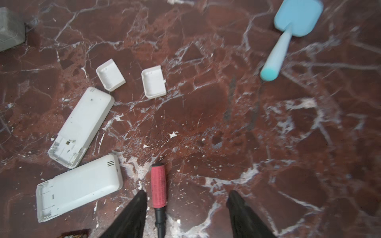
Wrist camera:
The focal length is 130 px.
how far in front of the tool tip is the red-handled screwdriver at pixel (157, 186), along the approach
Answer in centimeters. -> It's 7 centimeters.
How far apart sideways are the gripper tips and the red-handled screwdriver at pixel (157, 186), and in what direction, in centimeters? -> 4 centimeters left or so.
